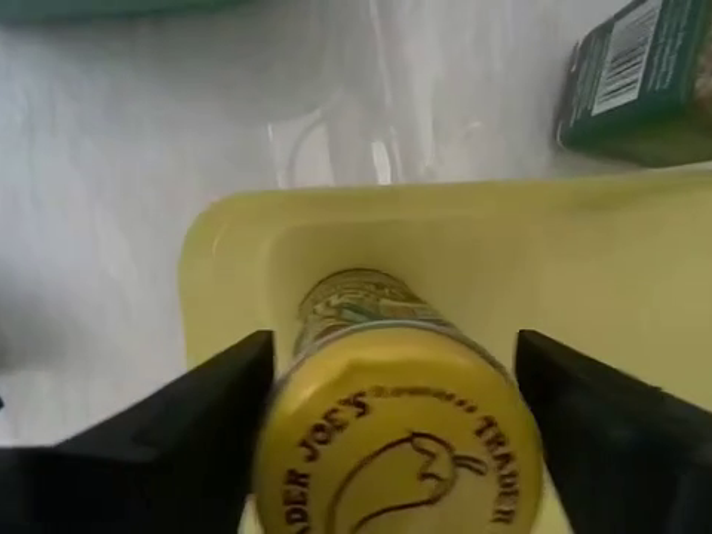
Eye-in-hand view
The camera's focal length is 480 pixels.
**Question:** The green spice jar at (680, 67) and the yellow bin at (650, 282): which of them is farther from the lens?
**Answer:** yellow bin

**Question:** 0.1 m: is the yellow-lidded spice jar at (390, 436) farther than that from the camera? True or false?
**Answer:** false

